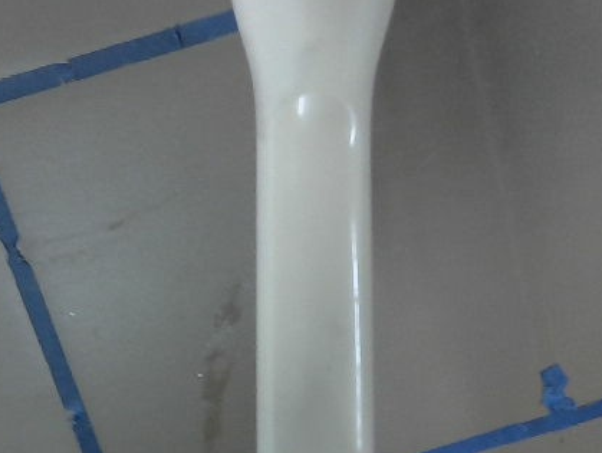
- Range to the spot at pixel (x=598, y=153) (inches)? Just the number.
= 12.1
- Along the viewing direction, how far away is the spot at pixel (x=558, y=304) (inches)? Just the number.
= 12.8
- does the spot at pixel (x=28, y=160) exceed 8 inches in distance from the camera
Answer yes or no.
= Yes
